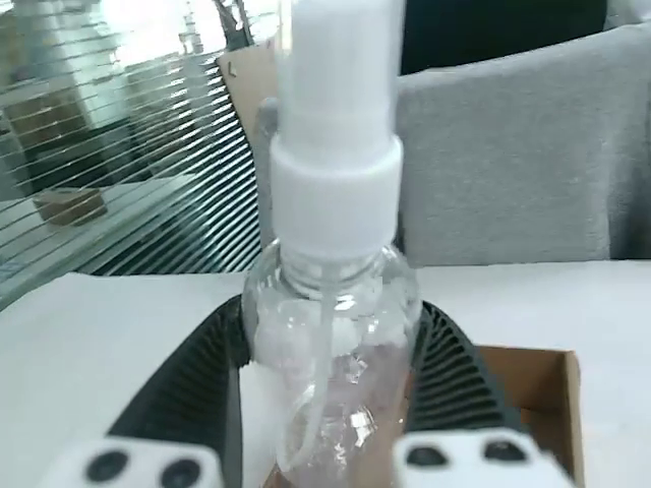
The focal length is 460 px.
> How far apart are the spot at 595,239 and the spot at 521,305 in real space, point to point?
9.0cm
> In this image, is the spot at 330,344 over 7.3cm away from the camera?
yes
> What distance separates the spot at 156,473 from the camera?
6.9cm
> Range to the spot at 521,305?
40.2cm
